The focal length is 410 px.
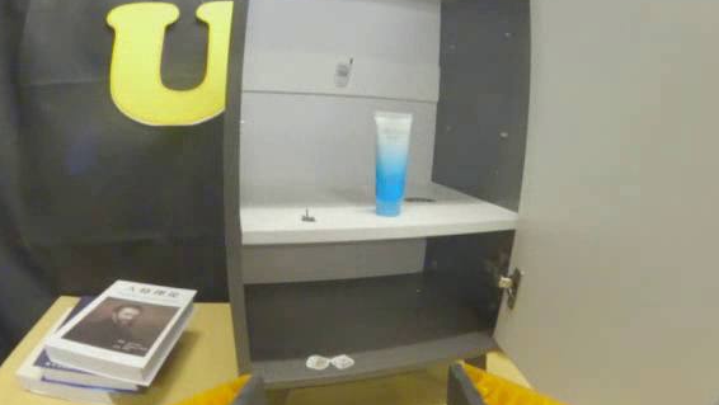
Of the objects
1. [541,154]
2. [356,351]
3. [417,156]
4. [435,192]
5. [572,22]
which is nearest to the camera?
[572,22]

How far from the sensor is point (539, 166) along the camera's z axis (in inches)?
18.05

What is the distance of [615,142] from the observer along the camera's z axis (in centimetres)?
33.7

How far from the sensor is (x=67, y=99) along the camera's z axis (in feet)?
2.257

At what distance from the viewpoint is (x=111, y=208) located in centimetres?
76.8

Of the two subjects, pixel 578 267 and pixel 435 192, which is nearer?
pixel 578 267

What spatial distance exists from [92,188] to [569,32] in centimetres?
91.9

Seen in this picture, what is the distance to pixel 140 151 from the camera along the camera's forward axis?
76.3 centimetres

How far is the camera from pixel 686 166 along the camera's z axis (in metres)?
0.260

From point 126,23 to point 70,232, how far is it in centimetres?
54.8

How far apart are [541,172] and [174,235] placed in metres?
0.738

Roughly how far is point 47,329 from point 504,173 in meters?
0.914

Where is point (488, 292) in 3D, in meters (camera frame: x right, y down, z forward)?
(0.192, 0.154, 0.572)

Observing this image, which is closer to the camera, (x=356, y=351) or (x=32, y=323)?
(x=356, y=351)

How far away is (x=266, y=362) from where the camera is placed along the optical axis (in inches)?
18.48

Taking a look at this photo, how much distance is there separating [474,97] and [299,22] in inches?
13.06

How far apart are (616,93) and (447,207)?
0.289 metres

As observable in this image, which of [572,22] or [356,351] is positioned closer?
[572,22]

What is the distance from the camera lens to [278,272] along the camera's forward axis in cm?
70.6

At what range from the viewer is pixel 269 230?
1.324 ft

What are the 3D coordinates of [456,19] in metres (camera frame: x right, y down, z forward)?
(0.176, -0.368, 0.641)

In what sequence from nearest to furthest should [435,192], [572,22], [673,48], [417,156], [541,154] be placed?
[673,48] < [572,22] < [541,154] < [435,192] < [417,156]

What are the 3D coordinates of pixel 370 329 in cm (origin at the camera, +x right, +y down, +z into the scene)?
(1.6, 21.3, 57.1)
